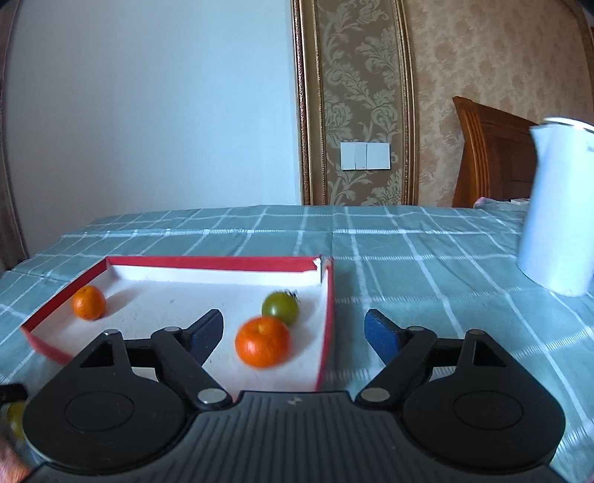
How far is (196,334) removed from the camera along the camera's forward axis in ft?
0.336

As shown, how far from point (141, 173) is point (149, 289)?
2.220 ft

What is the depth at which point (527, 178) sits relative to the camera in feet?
2.980

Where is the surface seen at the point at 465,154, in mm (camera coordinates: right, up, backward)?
(653, 359, -872)

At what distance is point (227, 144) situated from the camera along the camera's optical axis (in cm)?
83.9

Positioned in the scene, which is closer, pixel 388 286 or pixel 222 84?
pixel 388 286

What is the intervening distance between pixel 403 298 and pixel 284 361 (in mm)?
152

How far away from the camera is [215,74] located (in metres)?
0.746

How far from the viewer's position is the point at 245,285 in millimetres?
321

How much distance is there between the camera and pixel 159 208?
877mm

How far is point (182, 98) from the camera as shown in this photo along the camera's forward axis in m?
0.757

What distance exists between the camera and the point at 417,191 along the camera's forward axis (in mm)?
948

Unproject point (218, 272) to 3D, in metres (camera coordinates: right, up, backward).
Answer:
(-0.091, -0.030, -0.325)

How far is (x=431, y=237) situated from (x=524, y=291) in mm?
197

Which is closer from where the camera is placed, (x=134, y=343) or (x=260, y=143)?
(x=134, y=343)

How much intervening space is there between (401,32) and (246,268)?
949mm

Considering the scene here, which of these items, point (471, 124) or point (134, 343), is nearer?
point (134, 343)
